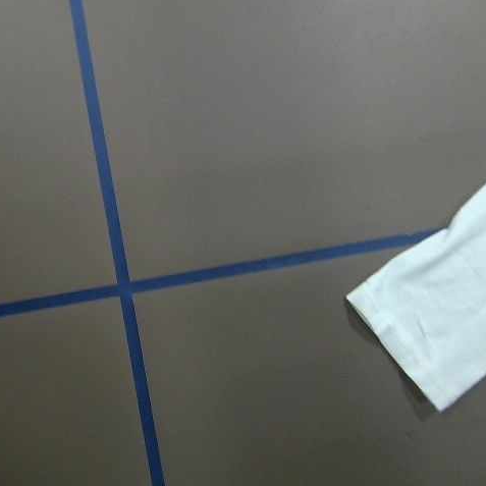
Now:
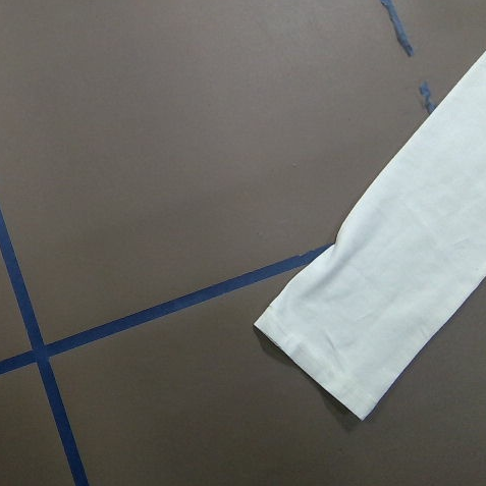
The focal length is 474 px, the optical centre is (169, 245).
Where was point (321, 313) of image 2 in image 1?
[418, 297]
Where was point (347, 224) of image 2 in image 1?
[465, 210]
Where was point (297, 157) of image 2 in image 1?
[425, 127]
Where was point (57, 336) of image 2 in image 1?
[144, 275]
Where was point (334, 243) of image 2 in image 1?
[447, 227]
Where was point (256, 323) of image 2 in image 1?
[348, 296]
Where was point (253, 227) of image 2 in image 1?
[363, 196]
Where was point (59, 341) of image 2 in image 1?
[145, 280]
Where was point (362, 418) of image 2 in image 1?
[440, 409]
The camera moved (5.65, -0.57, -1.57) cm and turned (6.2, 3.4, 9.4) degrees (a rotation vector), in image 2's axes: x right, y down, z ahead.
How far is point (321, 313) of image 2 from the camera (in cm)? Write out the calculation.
Same point in image 1: (418, 297)
Lens distortion: small
With the camera's turn undone = (418, 297) rotated by (-6.2, -3.4, -9.4) degrees = (395, 308)
Disparity in x = 395 − 321 = 74 px
Pixels from centre = 395 − 169 = 226 px
Depth = (focal length × move right − pixels from centre × move ahead) / disparity = (474 × 5.65 − 226 × (-1.57)) / 74 = (2678.1 − (-354.82)) / 74 = 3032.92 / 74 = 41.0 cm
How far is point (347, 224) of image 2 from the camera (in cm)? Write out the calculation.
Same point in image 1: (465, 210)
Lens distortion: small
With the camera's turn undone = (465, 210) rotated by (-6.2, -3.4, -9.4) degrees = (420, 218)
Disparity in x = 420 − 347 = 73 px
Pixels from centre = 420 − 169 = 251 px
Depth = (focal length × move right − pixels from centre × move ahead) / disparity = (474 × 5.65 − 251 × (-1.57)) / 73 = (2678.1 − (-394.07)) / 73 = 3072.17 / 73 = 42.1 cm
